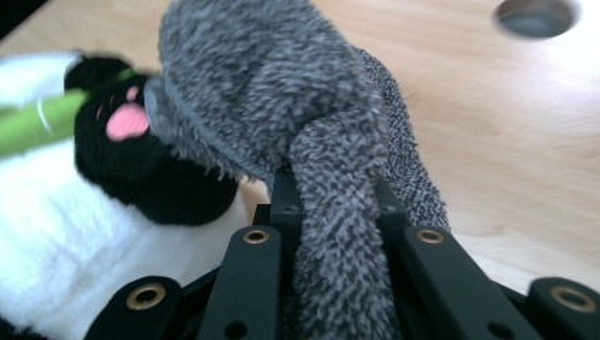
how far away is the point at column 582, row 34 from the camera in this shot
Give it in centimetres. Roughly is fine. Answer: about 21 cm
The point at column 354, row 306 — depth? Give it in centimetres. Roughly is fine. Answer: about 6 cm
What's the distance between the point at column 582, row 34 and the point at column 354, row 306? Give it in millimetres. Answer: about 263 mm
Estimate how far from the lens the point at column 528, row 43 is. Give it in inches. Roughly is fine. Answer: about 9 in
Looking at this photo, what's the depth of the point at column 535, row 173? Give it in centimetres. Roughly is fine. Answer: about 17 cm
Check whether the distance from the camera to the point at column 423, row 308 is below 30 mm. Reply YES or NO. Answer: NO
